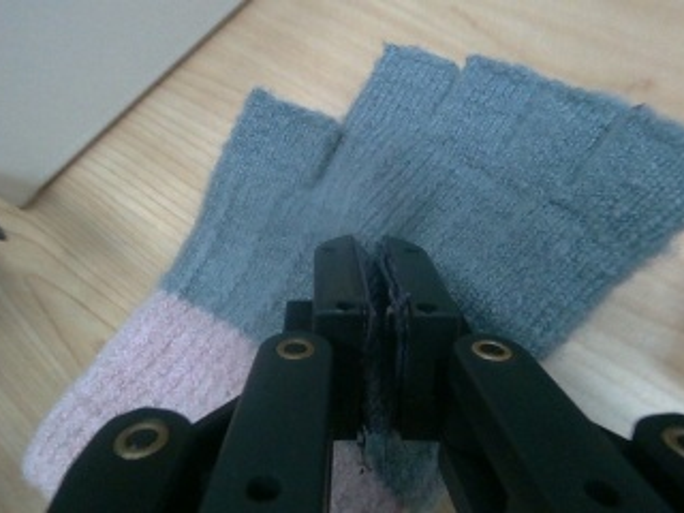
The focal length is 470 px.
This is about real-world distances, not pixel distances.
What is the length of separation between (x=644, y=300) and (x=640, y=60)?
0.12 meters

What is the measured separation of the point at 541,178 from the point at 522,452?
0.231ft

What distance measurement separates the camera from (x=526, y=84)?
0.11m

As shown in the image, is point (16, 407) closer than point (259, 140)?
No

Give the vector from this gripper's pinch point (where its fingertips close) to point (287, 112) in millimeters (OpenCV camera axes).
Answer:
(-18, -44, 7)

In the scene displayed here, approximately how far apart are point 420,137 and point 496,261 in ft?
0.11

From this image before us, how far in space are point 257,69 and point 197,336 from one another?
0.17 meters

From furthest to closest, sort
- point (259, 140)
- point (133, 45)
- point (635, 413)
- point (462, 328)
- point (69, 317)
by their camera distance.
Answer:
point (133, 45) → point (69, 317) → point (635, 413) → point (259, 140) → point (462, 328)

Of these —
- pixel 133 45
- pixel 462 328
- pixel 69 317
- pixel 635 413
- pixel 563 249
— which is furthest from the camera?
pixel 133 45

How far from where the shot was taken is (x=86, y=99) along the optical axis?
0.659 feet

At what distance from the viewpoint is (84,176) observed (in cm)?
20.9

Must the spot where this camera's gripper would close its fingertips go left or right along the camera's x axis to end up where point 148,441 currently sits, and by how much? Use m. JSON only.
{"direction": "left", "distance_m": 0.026}

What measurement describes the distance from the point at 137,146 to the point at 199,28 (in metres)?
0.07

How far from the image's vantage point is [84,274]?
0.614 ft

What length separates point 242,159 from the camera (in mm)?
117

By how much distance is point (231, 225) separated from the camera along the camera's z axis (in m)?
0.11

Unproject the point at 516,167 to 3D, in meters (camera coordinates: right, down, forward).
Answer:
(0.038, -0.020, 0.104)

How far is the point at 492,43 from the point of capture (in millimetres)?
223

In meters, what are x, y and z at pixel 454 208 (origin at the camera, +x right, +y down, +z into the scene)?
(0.025, -0.011, 0.104)

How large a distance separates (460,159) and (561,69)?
14.1cm

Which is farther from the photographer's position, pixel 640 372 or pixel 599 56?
pixel 599 56

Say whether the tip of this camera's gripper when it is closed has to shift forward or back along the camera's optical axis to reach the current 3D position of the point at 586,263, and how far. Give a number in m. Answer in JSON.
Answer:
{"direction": "back", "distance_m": 0.017}

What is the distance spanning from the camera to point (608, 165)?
9.7 cm

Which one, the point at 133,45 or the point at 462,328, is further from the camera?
the point at 133,45

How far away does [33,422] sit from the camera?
0.535 ft

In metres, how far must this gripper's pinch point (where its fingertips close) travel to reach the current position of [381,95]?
0.05

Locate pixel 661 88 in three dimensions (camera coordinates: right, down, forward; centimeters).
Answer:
(13.6, -7.2, 20.3)
